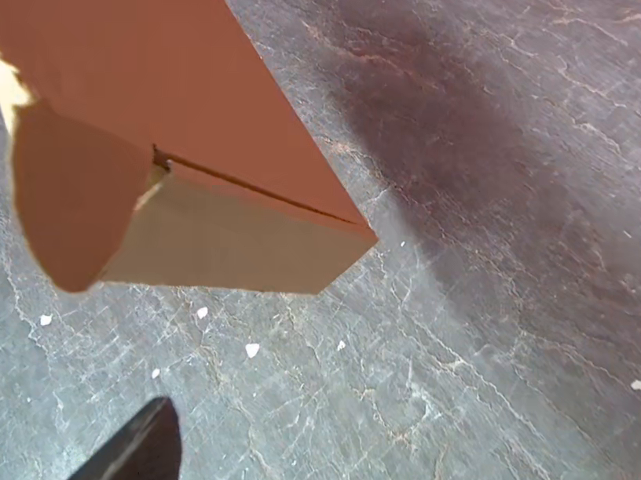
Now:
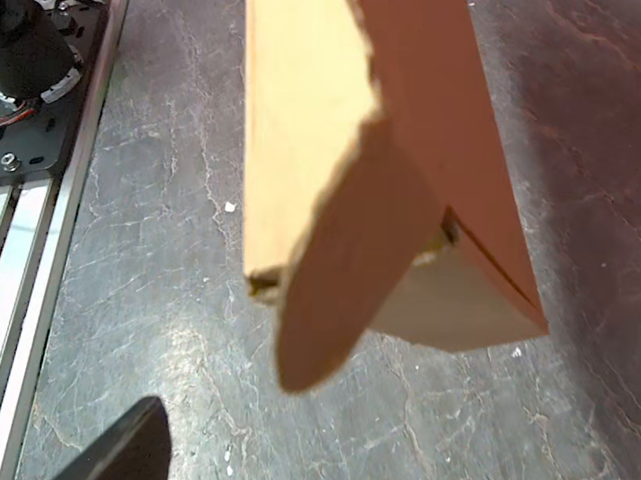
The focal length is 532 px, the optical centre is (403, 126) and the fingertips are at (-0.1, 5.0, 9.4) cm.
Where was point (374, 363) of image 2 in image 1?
[214, 408]
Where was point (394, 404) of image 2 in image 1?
[238, 435]
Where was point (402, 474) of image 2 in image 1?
out of view
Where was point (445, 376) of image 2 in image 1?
[281, 392]
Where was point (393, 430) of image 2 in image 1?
[240, 460]
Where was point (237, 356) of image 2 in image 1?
[75, 457]
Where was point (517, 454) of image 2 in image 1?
[353, 431]
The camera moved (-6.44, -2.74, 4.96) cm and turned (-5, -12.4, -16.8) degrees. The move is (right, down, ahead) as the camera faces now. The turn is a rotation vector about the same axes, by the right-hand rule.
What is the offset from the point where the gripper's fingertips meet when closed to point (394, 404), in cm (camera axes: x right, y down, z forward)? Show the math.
In image 1: (238, 435)
Lens distortion: small
Corrected for the turn = (238, 435) rotated by (5, 12.4, 16.8) degrees = (294, 323)
Parallax in x = 294 − 394 = -100 px
Pixels from centre = 294 − 403 = -109 px
Depth = (focal length × move right − pixels from centre × move ahead) / parallax = (532 × (-6.44) − (-109) × 4.96) / (-100) = (-3426.08 − (-540.64)) / (-100) = -2885.44 / (-100) = 28.9 cm
Right of the camera ≈ -0.5 cm
Down from the camera ≈ 14.2 cm
Offset = (right, down, depth) − fingertips = (-0.5, 14.2, 28.9) − (-0.1, 5.0, 9.4) = (-0.4, 9.2, 19.5) cm
Would the fingertips close on that exact spot? no
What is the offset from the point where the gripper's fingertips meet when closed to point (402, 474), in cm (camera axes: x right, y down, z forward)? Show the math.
In image 1: out of view, so can't triangulate
Depth by eye ≈ 27.8 cm
Right of the camera ≈ -0.1 cm
Down from the camera ≈ 17.1 cm
Offset = (right, down, depth) − fingertips = (-0.1, 17.1, 27.8) − (-0.1, 5.0, 9.4) = (0.0, 12.1, 18.4) cm
Would the fingertips close on that exact spot? no
